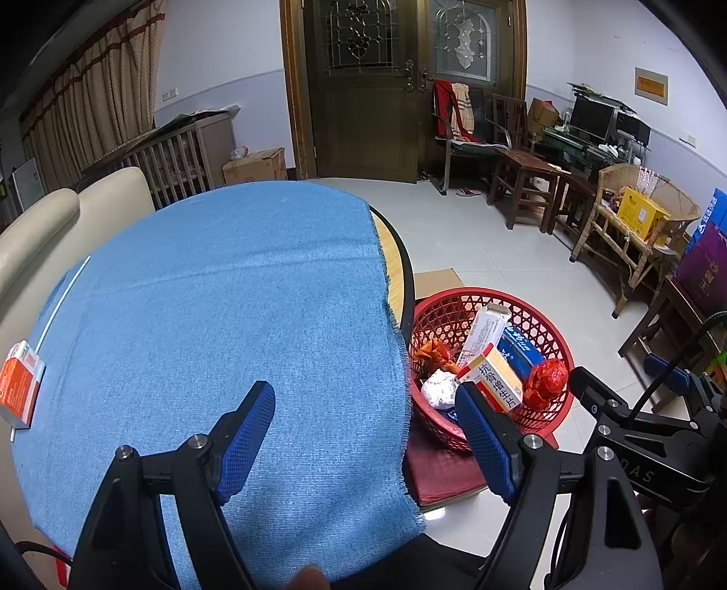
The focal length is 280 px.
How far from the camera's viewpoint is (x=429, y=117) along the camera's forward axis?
1.964 metres

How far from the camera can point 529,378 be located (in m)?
0.299

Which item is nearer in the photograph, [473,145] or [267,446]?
[267,446]

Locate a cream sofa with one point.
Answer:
(54, 218)

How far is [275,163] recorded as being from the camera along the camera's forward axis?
6.475 ft

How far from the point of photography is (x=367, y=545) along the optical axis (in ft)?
0.468

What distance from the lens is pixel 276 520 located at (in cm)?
15.1

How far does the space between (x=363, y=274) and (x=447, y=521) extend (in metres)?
0.707

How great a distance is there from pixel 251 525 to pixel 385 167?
2561mm

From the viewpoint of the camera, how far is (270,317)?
294 mm

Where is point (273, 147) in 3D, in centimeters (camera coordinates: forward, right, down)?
(216.6, -81.7, -152.0)

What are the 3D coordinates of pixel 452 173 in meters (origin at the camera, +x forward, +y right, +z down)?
(2.320, 0.860, -1.315)

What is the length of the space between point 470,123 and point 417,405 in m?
2.530

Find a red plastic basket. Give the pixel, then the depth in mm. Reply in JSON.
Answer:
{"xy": [435, 312], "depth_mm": 385}

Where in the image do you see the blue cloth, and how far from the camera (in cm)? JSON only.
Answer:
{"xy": [226, 295], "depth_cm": 32.5}

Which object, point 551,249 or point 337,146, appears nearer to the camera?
point 551,249

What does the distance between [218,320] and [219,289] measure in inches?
2.41

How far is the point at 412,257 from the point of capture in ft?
4.675

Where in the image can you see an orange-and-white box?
[20,390]

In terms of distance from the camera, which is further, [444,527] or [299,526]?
[444,527]

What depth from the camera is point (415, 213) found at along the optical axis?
180.3 cm
